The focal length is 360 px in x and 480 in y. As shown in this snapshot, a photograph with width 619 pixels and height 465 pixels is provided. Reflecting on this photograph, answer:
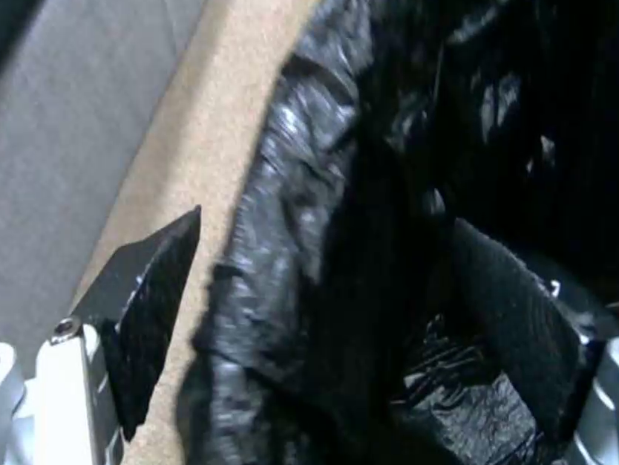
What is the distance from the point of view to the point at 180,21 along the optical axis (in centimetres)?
50.8

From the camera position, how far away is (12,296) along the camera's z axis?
13.26 inches

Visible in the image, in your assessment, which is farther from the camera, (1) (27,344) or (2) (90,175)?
(2) (90,175)

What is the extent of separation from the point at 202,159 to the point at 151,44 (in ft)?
0.44

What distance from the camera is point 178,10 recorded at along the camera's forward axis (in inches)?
19.70

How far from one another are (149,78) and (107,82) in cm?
7.5

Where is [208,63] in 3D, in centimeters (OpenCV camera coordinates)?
(-14.6, -18.4, 51.8)

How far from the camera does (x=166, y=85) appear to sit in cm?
50.8

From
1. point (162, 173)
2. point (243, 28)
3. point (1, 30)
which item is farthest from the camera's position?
point (243, 28)

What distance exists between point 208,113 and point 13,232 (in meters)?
0.24

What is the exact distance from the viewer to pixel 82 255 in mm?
418

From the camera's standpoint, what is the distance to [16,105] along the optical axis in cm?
30.8

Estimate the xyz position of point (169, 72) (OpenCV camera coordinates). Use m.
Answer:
(-0.201, -0.173, 0.510)

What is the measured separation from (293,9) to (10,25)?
34.9 centimetres

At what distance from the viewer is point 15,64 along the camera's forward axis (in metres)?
0.30

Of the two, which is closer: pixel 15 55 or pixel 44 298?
pixel 15 55

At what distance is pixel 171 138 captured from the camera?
482 millimetres

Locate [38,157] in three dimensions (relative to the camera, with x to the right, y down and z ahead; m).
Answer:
(-0.265, -0.055, 0.340)

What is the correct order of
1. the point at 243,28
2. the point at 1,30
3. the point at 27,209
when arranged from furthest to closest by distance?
the point at 243,28 > the point at 27,209 > the point at 1,30

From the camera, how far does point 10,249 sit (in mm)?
326

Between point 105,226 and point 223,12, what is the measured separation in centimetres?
29.8

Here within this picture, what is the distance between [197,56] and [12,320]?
1.132 feet

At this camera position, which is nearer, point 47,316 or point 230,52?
point 47,316
